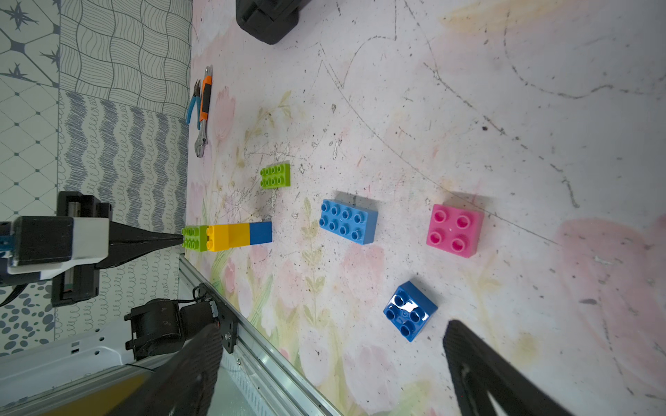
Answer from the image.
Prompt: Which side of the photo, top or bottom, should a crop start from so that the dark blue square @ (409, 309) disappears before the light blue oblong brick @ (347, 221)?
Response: Bottom

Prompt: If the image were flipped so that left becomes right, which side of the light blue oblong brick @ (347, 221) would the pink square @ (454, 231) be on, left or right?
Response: Left

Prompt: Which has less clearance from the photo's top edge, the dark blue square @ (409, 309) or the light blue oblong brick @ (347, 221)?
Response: The light blue oblong brick

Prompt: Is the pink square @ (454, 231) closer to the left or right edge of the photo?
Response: Right

